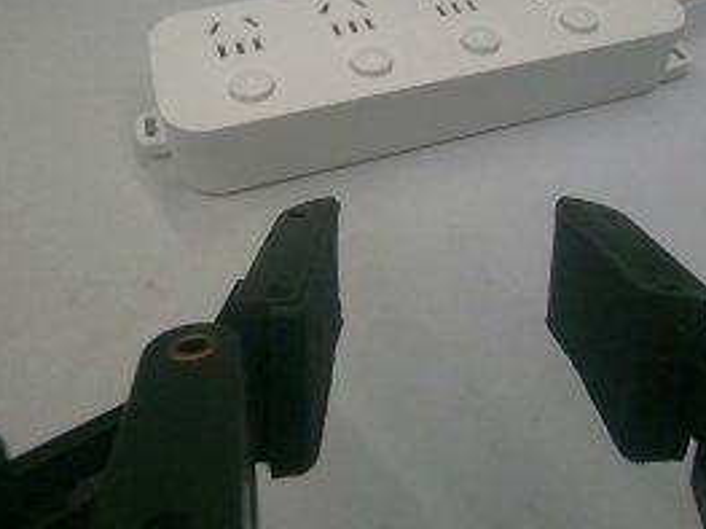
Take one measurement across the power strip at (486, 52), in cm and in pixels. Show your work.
Physical size ≈ 20.0 cm
Endpoints: (152, 111), (684, 18)
Size in pixels = √((684 - 152)² + (111 - 18)²) = 540 px
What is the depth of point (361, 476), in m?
0.151
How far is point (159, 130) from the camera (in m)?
0.214
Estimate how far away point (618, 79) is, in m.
0.231
